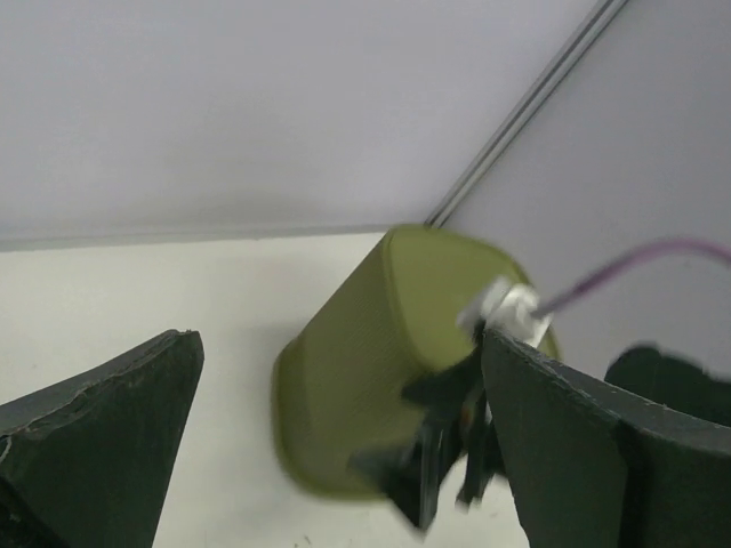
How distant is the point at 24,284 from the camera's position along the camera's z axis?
2.063 feet

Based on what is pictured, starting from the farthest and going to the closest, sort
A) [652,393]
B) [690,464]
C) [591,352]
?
1. [591,352]
2. [652,393]
3. [690,464]

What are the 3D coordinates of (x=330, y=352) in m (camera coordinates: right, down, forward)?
(-0.041, 0.093, 0.574)

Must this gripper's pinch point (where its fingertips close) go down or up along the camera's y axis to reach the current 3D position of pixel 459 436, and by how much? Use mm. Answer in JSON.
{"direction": "down", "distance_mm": 76}

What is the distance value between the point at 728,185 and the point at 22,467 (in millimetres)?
840

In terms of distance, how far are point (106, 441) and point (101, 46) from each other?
1.846 ft

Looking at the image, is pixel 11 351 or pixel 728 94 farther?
pixel 728 94

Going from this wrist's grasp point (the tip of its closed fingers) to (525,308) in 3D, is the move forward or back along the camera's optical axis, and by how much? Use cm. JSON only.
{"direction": "forward", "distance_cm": 15.3}

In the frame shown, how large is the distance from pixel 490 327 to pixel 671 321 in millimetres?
610

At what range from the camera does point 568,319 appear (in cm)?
89.9

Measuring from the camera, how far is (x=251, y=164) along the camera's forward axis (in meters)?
0.76

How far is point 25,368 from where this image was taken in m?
0.57

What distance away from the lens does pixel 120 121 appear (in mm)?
603

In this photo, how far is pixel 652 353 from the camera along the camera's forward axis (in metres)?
0.27

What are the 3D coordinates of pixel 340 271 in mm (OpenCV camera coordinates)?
(-45, 0, 895)

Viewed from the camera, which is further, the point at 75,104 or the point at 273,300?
the point at 273,300

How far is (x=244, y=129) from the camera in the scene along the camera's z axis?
27.54 inches

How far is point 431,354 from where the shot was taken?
1.495 feet

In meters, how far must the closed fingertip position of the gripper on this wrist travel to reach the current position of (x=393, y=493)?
0.24

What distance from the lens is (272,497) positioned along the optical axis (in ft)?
1.97

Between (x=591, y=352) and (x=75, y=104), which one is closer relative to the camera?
(x=75, y=104)

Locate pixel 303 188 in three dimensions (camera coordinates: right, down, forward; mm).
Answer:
(-108, -141, 857)

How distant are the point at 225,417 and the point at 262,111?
41.6 cm

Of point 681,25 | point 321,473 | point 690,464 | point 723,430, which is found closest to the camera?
point 690,464

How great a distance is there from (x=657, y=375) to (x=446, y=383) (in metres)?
0.17

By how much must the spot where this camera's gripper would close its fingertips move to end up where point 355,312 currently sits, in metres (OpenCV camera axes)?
(-0.003, 0.019, 0.395)

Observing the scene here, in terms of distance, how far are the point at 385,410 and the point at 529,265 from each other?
1.871 feet
